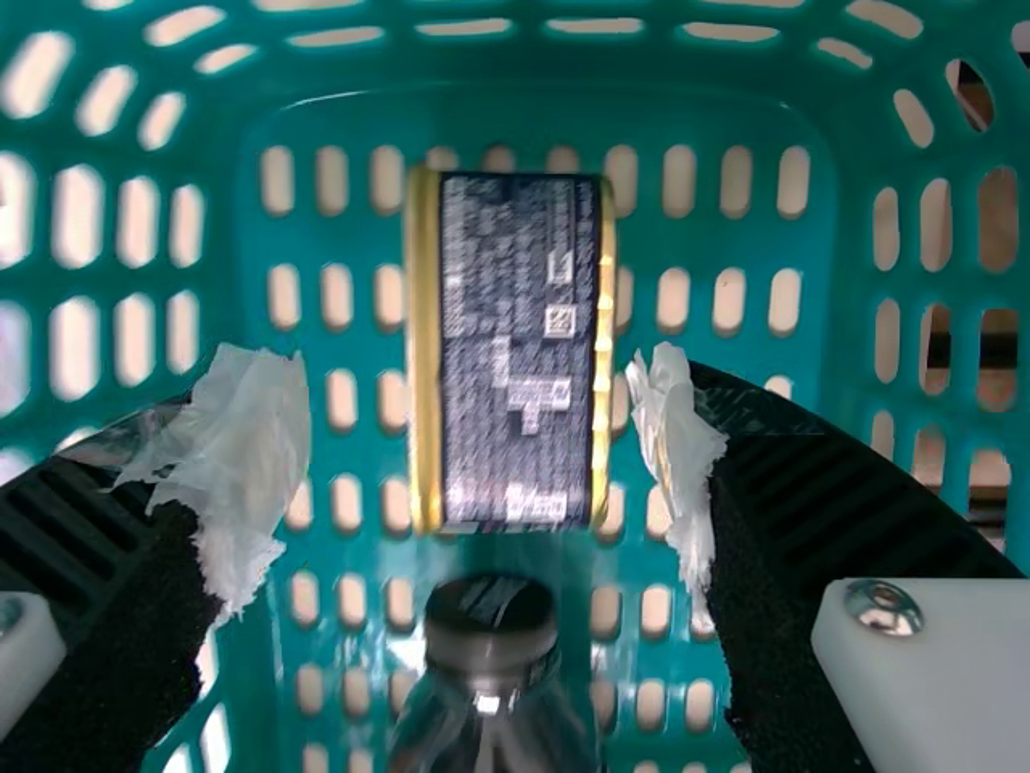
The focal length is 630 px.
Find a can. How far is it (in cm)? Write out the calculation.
Position in the image: (512, 356)
Opposite edges: (510, 174), (510, 527)
Size in the image = 527 - 174 = 353 px
True size ≈ 8.8 cm
Distance = focal length * true size / size in the image = 630 * 8.8 / 353 = 15.7 cm
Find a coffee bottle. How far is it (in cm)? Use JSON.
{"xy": [491, 694], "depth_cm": 17.3}
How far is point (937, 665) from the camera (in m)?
0.061
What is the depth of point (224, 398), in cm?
10.8
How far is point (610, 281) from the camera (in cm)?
15.2
